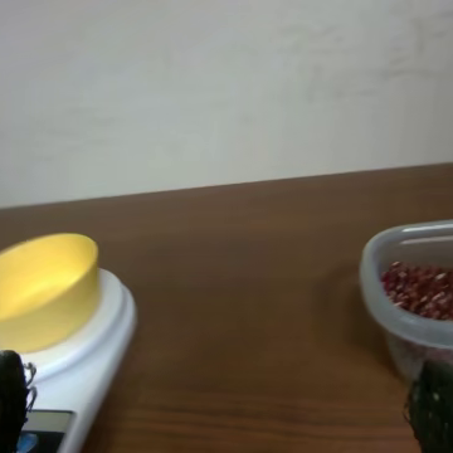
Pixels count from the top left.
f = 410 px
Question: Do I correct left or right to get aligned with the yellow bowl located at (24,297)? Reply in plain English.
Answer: It's left for the yellow bowl located at (24,297).

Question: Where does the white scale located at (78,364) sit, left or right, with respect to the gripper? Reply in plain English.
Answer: From what I can see, left.

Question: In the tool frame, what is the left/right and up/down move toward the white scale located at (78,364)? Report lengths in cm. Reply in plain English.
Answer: To line the gripper up with the white scale located at (78,364) in its own frame, it should move 11.5 cm left and 15.9 cm down.

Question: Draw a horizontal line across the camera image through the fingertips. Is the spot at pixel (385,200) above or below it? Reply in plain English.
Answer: The spot at pixel (385,200) appears above the fingertips in the camera image.

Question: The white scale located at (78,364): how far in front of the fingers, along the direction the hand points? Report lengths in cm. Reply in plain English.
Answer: 17.2 cm or so.

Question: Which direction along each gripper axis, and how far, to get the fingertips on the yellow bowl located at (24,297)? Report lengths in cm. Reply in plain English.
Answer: You'd move 18.9 cm left, 14.8 cm down and 24.6 cm forward.

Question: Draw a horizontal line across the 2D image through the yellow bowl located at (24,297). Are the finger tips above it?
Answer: No.

